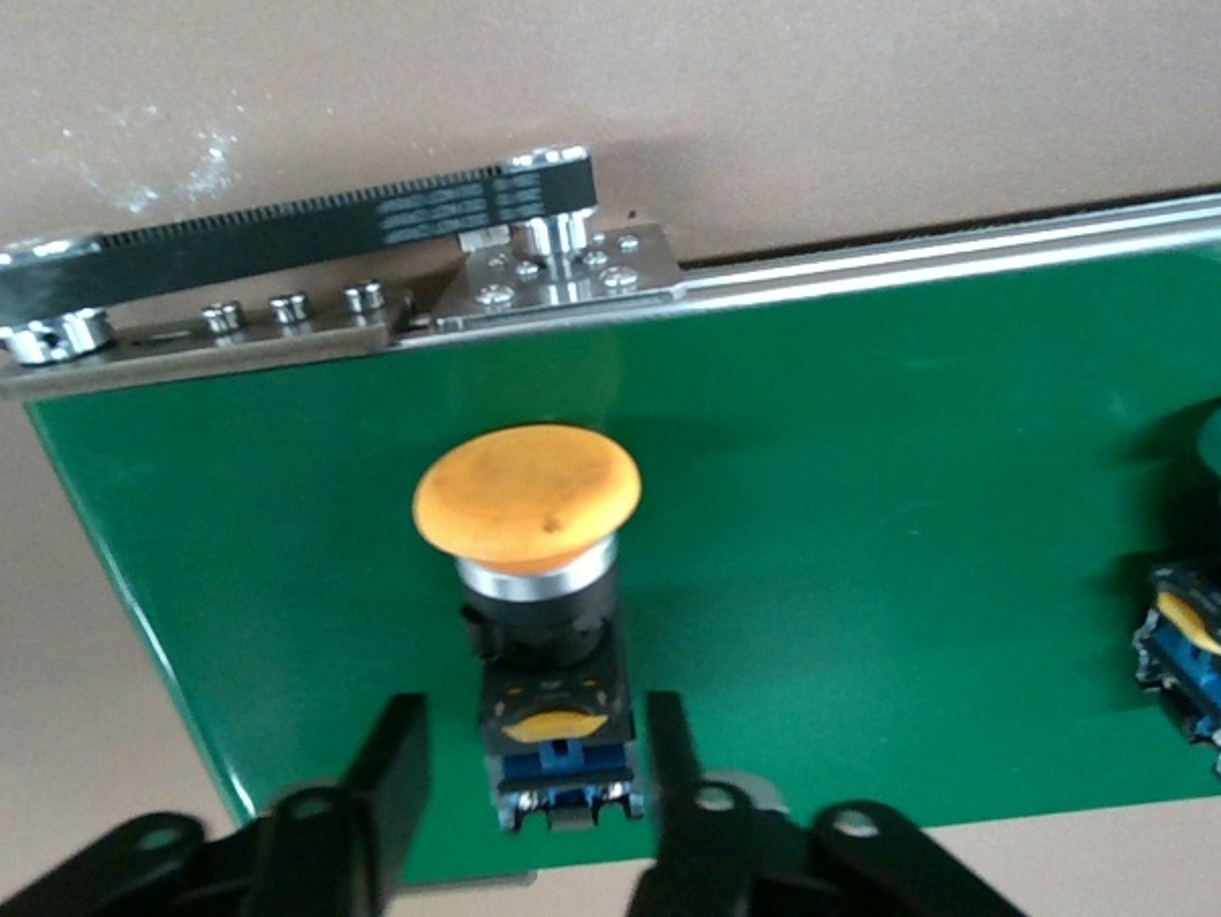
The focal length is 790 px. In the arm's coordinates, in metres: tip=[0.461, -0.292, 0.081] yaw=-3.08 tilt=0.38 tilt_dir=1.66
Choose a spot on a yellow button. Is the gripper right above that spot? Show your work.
Yellow button: at (532, 502)
Where the gripper would land: (537, 736)
Gap right in the image ≈ 0.003 m
Gap up in the image ≈ 0.057 m
Image right, in the arm's axes = (cos(yaw), sin(yaw)) = (cos(-3.08), sin(-3.08)) = (-0.998, -0.062)
Image up, in the arm's axes = (-sin(yaw), cos(yaw)) = (0.062, -0.998)
Move = gap right × image right + gap up × image up = 0.003 × (-0.998, -0.062) + 0.057 × (0.062, -0.998) = (0.001, -0.057) m
Goal = tip + move = (0.461, -0.292) + (0.001, -0.057) = (0.462, -0.349) m
Length of the move = √(0.001² + (-0.057)²) = 0.057 m
Lined up (within 0.02 m)? 0.057 ≥ 0.02, so no
